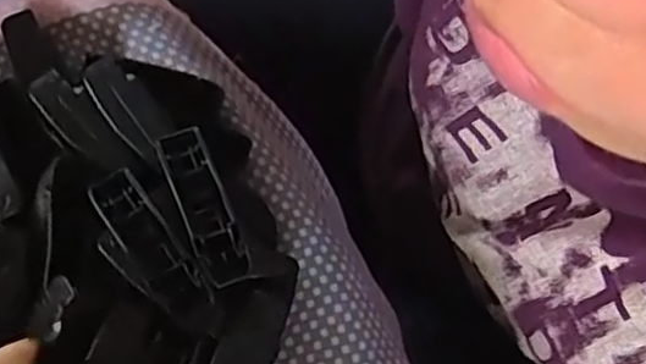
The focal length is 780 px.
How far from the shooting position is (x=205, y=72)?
1.046 ft

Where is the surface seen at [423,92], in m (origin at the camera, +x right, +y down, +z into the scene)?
(0.043, -0.039, 0.342)

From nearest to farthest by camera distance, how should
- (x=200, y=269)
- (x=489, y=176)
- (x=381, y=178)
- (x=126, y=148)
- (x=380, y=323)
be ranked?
(x=200, y=269), (x=126, y=148), (x=380, y=323), (x=489, y=176), (x=381, y=178)

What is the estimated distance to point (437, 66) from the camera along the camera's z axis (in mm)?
326

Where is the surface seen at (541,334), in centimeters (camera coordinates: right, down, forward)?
(8.8, 6.2, 31.9)

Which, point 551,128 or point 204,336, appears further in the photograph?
point 551,128

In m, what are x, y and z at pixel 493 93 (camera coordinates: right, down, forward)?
(0.066, -0.034, 0.308)

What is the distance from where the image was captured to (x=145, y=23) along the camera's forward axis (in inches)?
12.47

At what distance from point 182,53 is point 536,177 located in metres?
0.152

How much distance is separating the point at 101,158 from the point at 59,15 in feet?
0.259

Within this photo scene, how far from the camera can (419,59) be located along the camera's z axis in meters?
0.337

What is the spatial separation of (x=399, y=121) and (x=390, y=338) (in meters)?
0.190

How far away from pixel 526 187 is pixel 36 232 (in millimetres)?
193

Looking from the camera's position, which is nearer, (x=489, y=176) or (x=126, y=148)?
(x=126, y=148)

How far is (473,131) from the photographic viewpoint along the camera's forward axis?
1.085 ft

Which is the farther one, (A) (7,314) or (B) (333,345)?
(B) (333,345)

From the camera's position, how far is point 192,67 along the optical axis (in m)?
0.316

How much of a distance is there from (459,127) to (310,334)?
11.0cm

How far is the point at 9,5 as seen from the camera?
31.2cm

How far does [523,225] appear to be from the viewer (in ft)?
1.053

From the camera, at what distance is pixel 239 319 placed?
258mm

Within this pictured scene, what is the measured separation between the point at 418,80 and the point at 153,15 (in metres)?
0.117

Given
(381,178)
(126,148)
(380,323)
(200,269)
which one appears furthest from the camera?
(381,178)
